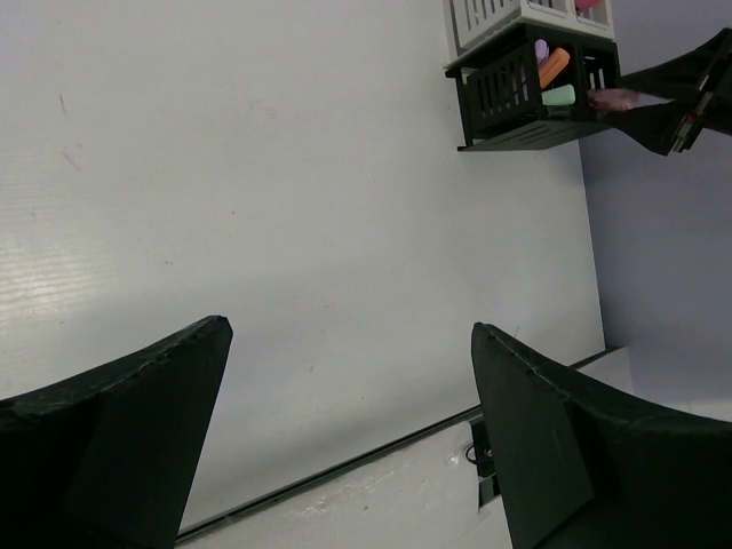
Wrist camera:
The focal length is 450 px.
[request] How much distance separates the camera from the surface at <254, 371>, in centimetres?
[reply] 44.3 centimetres
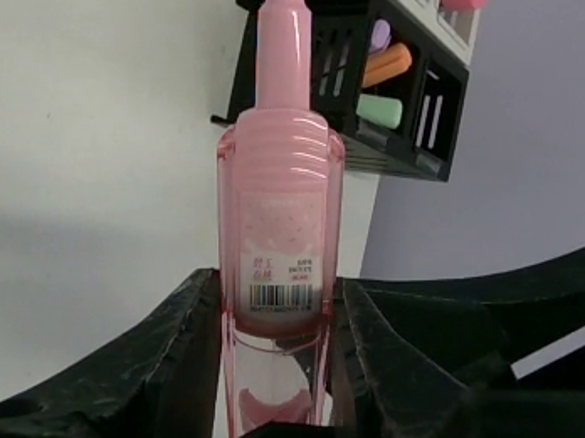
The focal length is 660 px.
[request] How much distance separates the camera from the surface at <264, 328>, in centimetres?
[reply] 14.3 centimetres
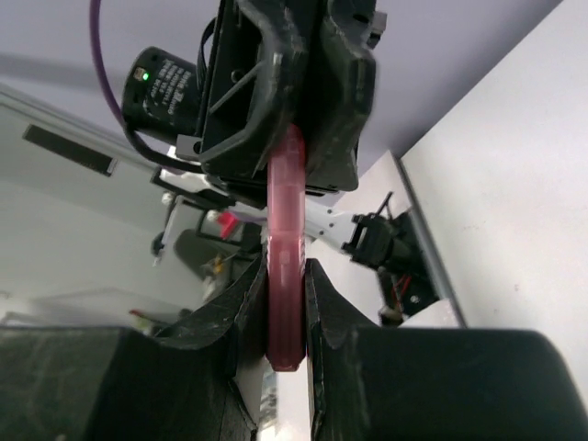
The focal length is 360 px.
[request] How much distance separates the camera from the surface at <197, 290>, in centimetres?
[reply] 288.0 centimetres
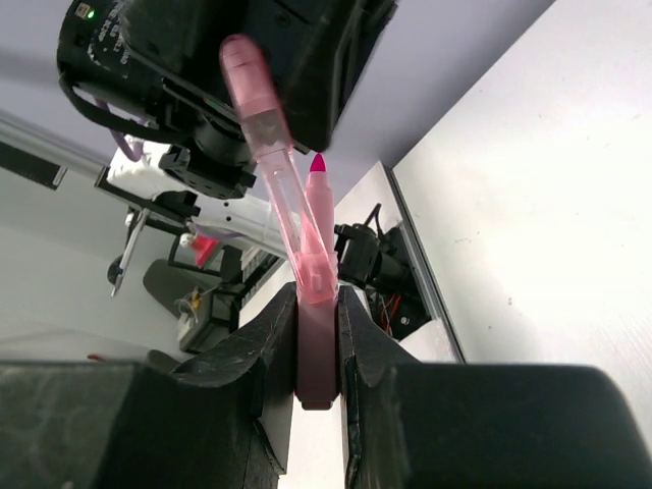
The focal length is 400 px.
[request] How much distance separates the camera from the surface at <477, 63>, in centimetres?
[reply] 71.6 centimetres
